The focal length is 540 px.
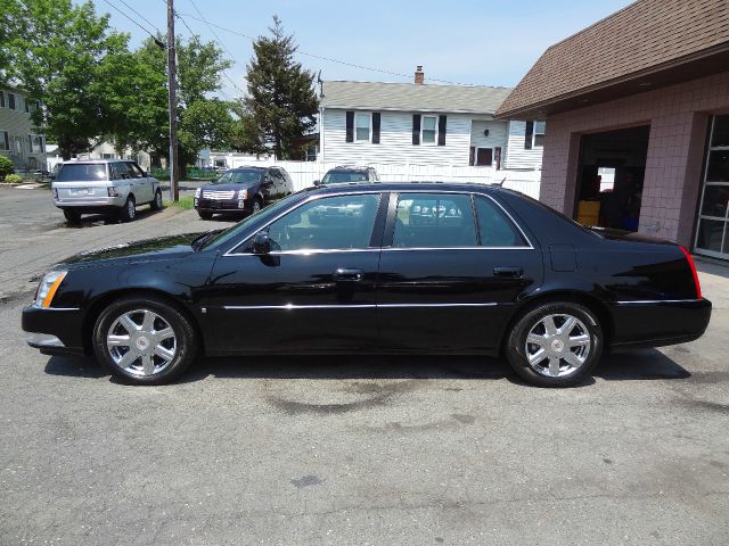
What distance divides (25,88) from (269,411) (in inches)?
1347

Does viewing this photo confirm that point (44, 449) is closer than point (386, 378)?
Yes

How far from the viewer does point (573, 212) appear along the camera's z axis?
46.8 ft

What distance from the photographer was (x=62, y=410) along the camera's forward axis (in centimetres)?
381

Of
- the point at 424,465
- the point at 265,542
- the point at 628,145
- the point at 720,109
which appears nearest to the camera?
the point at 265,542

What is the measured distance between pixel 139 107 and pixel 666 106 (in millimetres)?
27464

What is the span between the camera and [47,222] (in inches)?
619

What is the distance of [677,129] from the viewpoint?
32.4 ft

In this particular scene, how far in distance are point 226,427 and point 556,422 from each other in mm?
2250

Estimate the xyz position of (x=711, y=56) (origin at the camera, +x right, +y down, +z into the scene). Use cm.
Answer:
(490, -307, 764)

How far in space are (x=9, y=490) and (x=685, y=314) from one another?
4757 millimetres

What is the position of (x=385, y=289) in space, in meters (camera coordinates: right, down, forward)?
(0.16, 0.13, 4.16)

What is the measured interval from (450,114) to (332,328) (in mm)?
28454

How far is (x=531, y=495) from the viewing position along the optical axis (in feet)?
9.53

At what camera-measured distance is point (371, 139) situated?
30531mm

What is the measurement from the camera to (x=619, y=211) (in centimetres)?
1452

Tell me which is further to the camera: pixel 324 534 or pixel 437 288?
pixel 437 288

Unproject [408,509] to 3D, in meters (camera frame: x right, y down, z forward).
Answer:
(0.23, 1.21, 2.78)

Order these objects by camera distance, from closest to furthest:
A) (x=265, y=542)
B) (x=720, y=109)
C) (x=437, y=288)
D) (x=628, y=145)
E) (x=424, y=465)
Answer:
(x=265, y=542) → (x=424, y=465) → (x=437, y=288) → (x=720, y=109) → (x=628, y=145)

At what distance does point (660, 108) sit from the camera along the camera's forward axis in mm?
10281

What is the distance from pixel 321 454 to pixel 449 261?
1.77m

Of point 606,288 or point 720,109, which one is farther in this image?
point 720,109

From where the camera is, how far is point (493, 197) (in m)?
4.40
